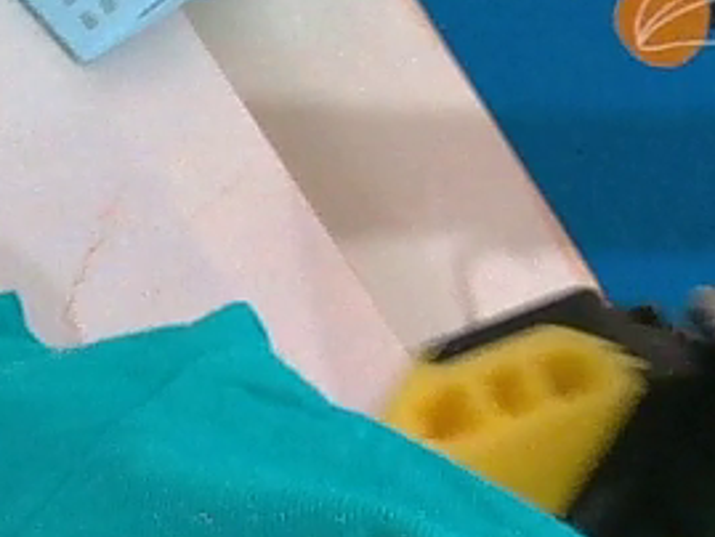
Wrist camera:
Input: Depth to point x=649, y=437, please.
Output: 0.203 metres
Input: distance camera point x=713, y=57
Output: 0.667 metres
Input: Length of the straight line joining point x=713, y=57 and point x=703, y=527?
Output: 0.529 metres
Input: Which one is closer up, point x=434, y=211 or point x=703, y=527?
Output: point x=703, y=527
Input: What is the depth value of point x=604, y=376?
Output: 0.191 metres
